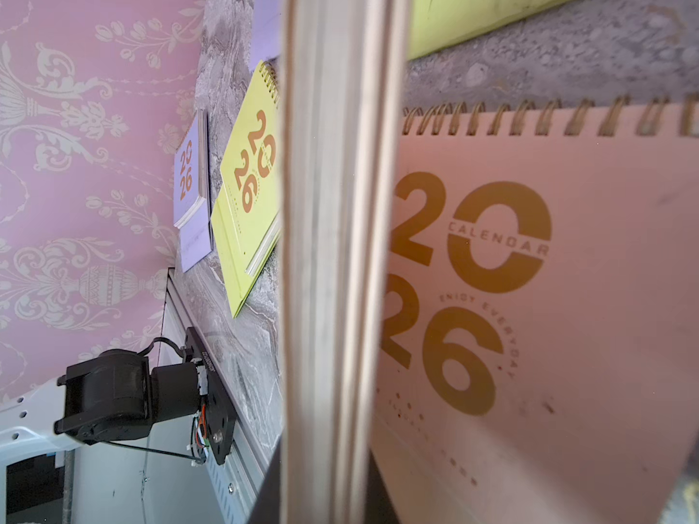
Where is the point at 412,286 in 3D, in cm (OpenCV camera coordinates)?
(2.6, 1.0, 14.3)

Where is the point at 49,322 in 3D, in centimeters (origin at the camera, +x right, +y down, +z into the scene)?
(-55.7, 10.4, 55.0)

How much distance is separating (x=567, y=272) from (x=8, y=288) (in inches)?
29.91

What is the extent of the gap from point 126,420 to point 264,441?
164 mm

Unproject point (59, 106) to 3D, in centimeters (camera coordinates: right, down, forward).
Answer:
(-46.8, -23.3, 46.9)

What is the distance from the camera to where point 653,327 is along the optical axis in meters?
0.09

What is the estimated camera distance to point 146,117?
1.795 feet

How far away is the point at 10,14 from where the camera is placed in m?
0.41

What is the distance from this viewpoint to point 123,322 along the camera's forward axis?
24.90 inches

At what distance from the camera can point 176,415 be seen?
398 millimetres

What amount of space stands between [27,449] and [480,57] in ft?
1.62

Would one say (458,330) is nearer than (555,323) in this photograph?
No

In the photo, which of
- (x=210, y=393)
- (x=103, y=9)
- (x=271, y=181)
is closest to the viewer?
(x=271, y=181)

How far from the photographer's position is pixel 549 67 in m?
0.14

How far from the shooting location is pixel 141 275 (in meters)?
0.63

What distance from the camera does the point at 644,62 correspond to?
0.385ft

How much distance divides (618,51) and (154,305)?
2.496ft

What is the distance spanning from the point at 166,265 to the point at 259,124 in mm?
476

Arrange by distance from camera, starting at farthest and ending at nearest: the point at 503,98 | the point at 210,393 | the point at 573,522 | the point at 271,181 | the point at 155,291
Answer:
the point at 155,291, the point at 210,393, the point at 271,181, the point at 503,98, the point at 573,522

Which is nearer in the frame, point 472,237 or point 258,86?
point 472,237

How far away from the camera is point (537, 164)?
0.366ft

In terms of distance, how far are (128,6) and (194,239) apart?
0.38 m

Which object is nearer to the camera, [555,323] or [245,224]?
[555,323]
